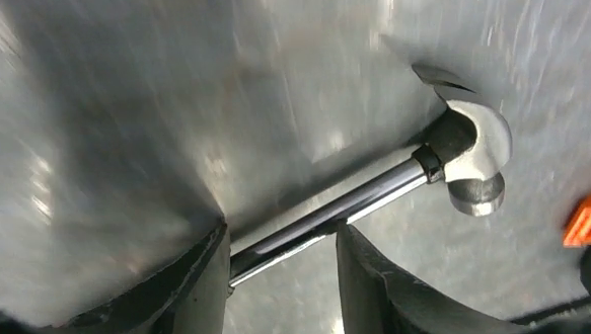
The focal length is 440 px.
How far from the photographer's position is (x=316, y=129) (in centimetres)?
13.2

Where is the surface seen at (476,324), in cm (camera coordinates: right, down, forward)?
(2.7, 2.3, 6.4)

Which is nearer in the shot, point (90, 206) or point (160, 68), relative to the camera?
point (160, 68)

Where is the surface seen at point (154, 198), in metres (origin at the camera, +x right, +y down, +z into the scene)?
(-0.041, 0.009, 0.127)

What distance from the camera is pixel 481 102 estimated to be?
13.3cm

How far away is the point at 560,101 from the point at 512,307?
241 mm

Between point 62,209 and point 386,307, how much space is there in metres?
0.090

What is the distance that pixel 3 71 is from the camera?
0.088 meters

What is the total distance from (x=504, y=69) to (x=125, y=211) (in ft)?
0.416

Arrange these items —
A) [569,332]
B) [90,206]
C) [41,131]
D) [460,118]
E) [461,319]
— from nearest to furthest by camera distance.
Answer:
[569,332] → [461,319] → [41,131] → [90,206] → [460,118]

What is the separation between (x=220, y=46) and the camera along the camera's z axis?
10.2cm

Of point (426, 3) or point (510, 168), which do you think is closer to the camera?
point (426, 3)

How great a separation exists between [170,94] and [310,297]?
135mm

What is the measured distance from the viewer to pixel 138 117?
107mm

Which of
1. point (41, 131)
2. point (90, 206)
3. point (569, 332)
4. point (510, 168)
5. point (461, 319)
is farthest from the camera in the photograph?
point (510, 168)

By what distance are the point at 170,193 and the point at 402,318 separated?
0.267ft

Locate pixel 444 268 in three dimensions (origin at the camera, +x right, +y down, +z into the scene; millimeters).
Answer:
(82, 57, 243)

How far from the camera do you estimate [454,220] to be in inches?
8.13

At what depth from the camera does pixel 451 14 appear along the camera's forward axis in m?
0.120

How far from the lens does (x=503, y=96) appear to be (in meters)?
0.154

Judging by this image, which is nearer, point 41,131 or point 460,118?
point 41,131

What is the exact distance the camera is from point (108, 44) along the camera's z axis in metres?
0.092
